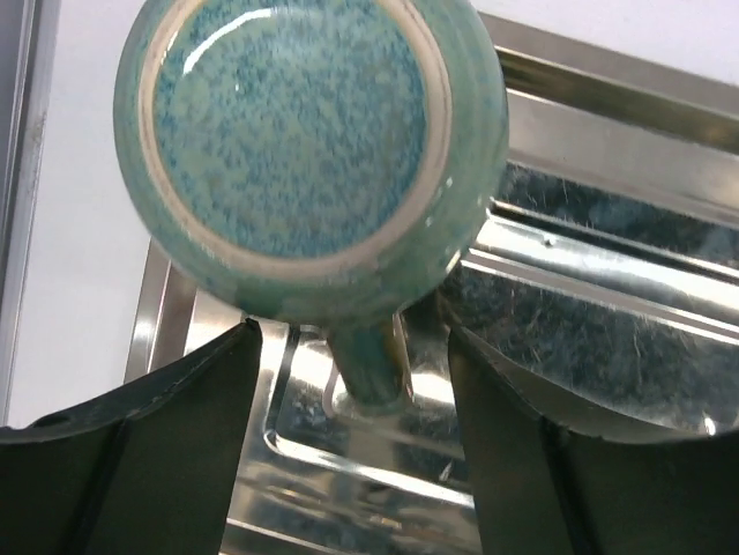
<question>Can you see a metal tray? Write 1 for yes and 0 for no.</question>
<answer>1</answer>
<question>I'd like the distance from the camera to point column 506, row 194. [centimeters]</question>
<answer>18.1 cm</answer>
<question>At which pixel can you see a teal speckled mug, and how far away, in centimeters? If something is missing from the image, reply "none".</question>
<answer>column 306, row 127, 10.2 cm</answer>
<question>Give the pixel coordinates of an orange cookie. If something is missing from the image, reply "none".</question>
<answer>none</answer>
